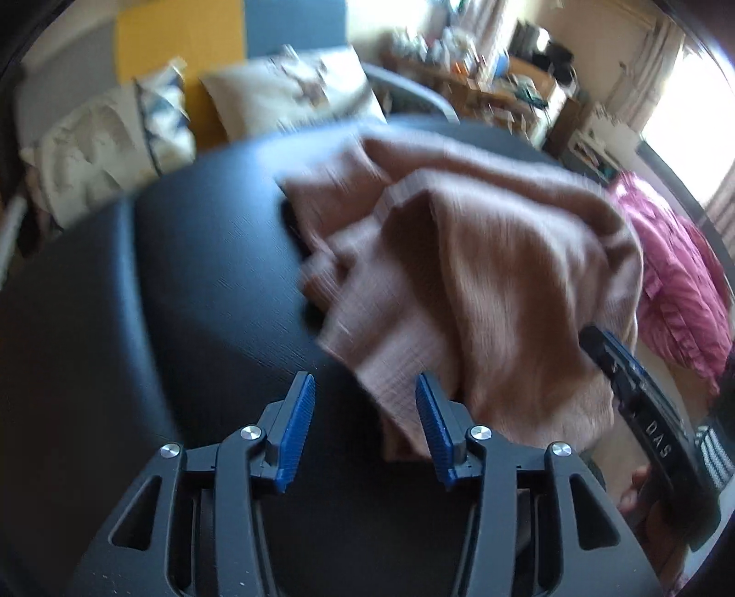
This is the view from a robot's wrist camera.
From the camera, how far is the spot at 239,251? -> 23.3cm.
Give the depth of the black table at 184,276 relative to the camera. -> 21.2cm.
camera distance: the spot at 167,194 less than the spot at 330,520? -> No.
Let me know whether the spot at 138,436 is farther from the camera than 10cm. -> Yes.
